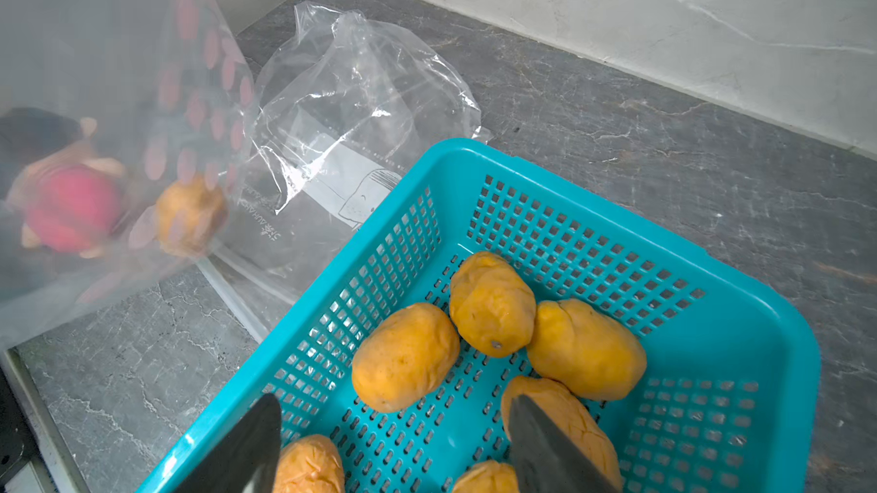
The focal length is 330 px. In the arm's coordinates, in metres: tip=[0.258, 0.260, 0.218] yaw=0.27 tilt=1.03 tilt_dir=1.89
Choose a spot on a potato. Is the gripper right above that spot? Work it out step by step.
Potato: pixel (402, 364)
Going straight down, the gripper lands at: (417, 432)
Gap right in the image: about -0.010 m
Gap up in the image: about 0.039 m
Image right, in the arm's axes = (cos(yaw), sin(yaw)) = (cos(0.27), sin(0.27)) = (0.964, 0.267)
Image up, in the arm's axes = (-sin(yaw), cos(yaw)) = (-0.267, 0.964)
Move = gap right * image right + gap up * image up = -0.010 * (0.964, 0.267) + 0.039 * (-0.267, 0.964) = (-0.020, 0.035) m
Target = tip + move = (0.258, 0.260) + (-0.020, 0.035) = (0.238, 0.295) m
Length of the move = sqrt((-0.020)^2 + 0.035^2) = 0.040 m
Lined up (within 0.02 m)? 0.040 >= 0.02, so no
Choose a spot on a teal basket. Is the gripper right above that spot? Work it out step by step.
Teal basket: pixel (709, 431)
Going straight down, the gripper lands at: (417, 432)
Gap right in the image: about 0.179 m
Gap up in the image: about 0.001 m
Image right, in the arm's axes = (cos(yaw), sin(yaw)) = (cos(0.27), sin(0.27)) = (0.964, 0.267)
Image up, in the arm's axes = (-sin(yaw), cos(yaw)) = (-0.267, 0.964)
Move = gap right * image right + gap up * image up = 0.179 * (0.964, 0.267) + 0.001 * (-0.267, 0.964) = (0.172, 0.049) m
Target = tip + move = (0.258, 0.260) + (0.172, 0.049) = (0.430, 0.309) m
Length of the move = sqrt(0.172^2 + 0.049^2) = 0.179 m
Lined up (within 0.02 m)? 0.179 >= 0.02, so no
